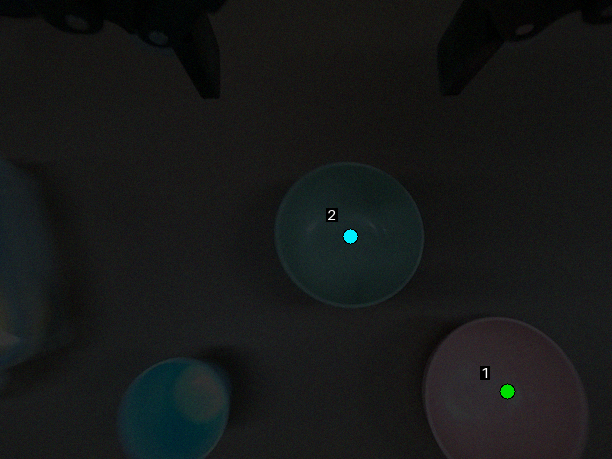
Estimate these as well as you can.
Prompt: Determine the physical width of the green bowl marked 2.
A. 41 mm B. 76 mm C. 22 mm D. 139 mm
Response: D. 139 mm

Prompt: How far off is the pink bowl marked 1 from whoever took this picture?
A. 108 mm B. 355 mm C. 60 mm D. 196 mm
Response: B. 355 mm

